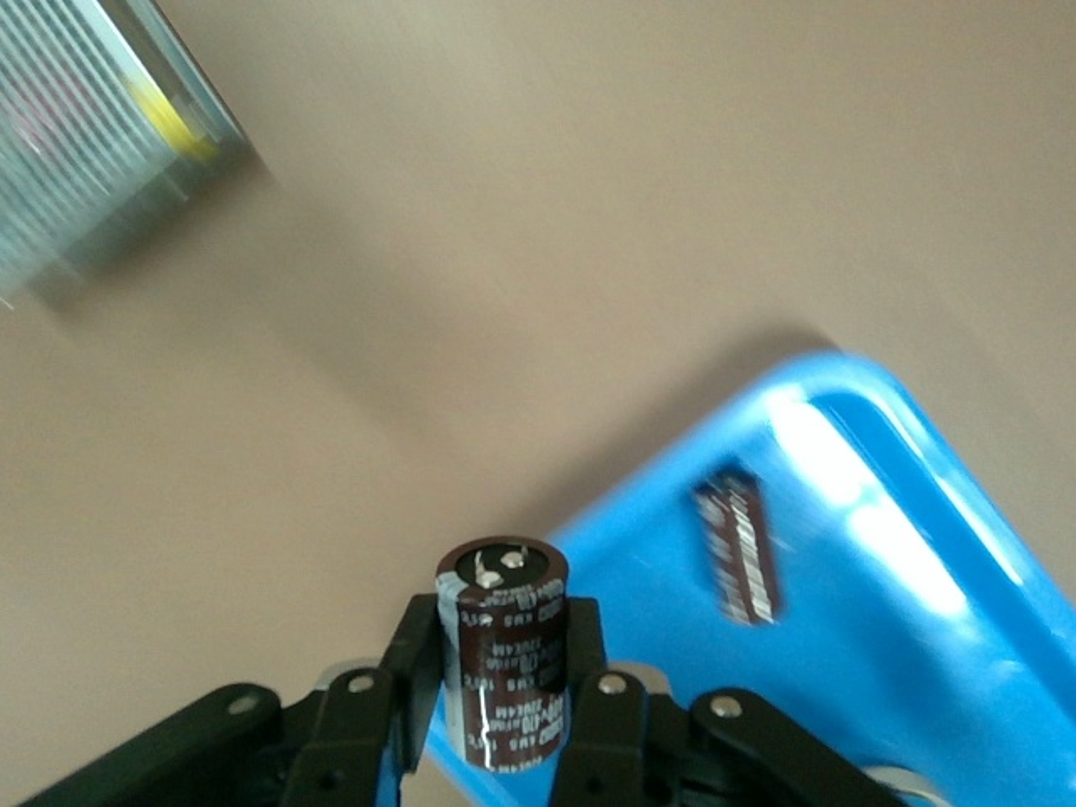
Q: Before the grasp: does the brown electrolytic capacitor near 730,500 fit within a 0.01m grip aperture?
(A) Yes
(B) No
A: (B) No
Q: Along whichever side is longest, how long is the brown electrolytic capacitor near 730,500?
(A) 0.035m
(B) 0.065m
A: (B) 0.065m
Q: depth of the brown electrolytic capacitor near 730,500
(A) 0.269m
(B) 0.474m
A: (A) 0.269m
